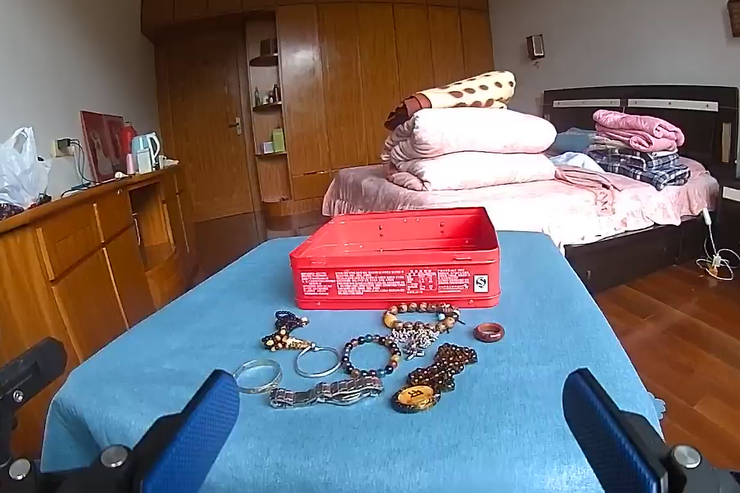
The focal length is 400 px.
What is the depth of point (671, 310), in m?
1.339
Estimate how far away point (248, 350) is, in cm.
38.5
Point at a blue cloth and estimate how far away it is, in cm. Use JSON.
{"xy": [401, 486], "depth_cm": 22.5}
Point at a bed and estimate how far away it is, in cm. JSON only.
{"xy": [529, 192], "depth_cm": 143.6}
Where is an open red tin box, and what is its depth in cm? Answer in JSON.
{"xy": [395, 259], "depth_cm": 43.4}
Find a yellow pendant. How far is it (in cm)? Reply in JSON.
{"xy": [414, 396], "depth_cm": 29.4}
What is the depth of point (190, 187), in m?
3.674
